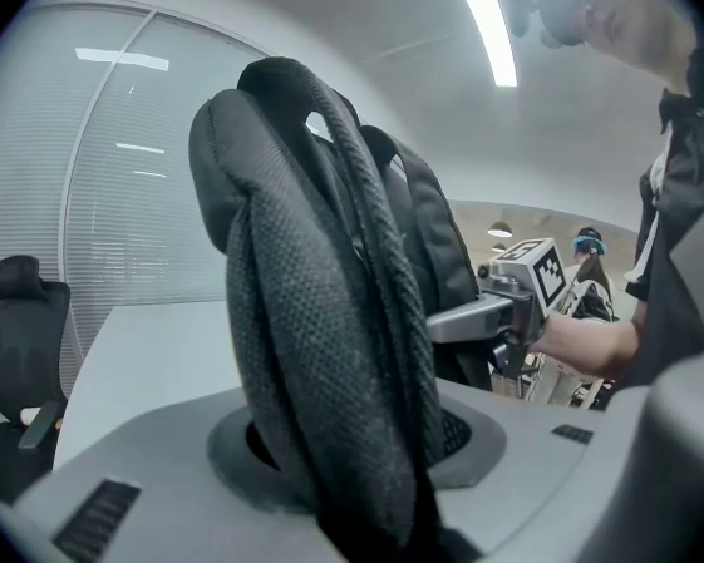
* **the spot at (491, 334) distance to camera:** 0.16 m.
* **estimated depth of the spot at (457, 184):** 2.39 m.
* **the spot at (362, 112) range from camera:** 1.45 m.
